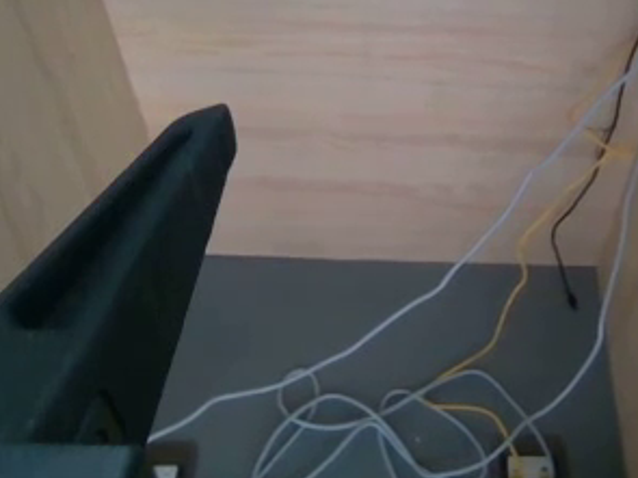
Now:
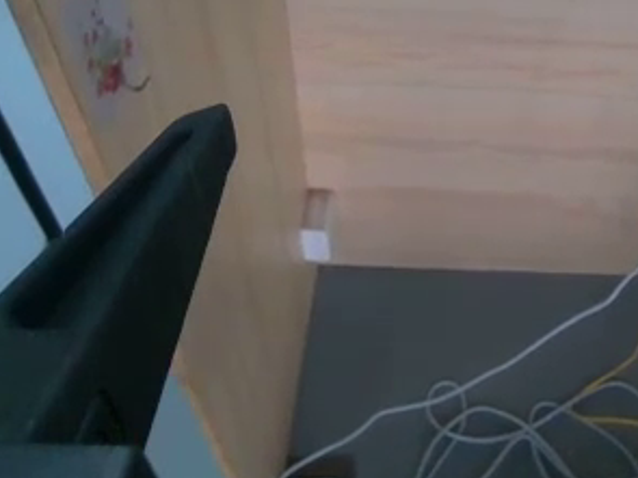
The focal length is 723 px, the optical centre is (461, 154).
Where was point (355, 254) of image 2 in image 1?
[225, 242]
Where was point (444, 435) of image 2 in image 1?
[291, 422]
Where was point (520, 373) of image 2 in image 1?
[376, 360]
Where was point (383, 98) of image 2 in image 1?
[215, 84]
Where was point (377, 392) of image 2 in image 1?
[230, 378]
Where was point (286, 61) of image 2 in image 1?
[103, 47]
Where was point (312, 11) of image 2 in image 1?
out of view
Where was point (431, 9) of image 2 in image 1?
out of view
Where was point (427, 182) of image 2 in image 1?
[278, 169]
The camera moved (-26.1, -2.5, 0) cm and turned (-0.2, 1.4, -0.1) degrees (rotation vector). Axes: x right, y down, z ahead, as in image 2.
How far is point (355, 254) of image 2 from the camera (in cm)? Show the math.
Same point in image 1: (225, 242)
Lens distortion: small
Without the rotation = (225, 242) rotated by (0.2, -1.4, 0.1) degrees = (205, 240)
Parallax in x = 205 - 355 = -150 px
Pixels from centre = 205 - 461 = -256 px
Depth = (focal length · move right - pixels from centre · move ahead) / parallax = (723 · (-26.1) - (-256) · 0) / (-150) = (-18870.3 - 0) / (-150) = -18870.3 / (-150) = 125.8 cm
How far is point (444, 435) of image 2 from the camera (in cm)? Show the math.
Same point in image 1: (291, 422)
Lens distortion: small
Without the rotation = (291, 422) rotated by (0.2, -1.4, 0.1) degrees = (272, 420)
Parallax in x = 272 - 444 = -172 px
Pixels from centre = 272 - 461 = -189 px
Depth = (focal length · move right - pixels from centre · move ahead) / parallax = (723 · (-26.1) - (-189) · 0) / (-172) = (-18870.3 - 0) / (-172) = -18870.3 / (-172) = 109.7 cm
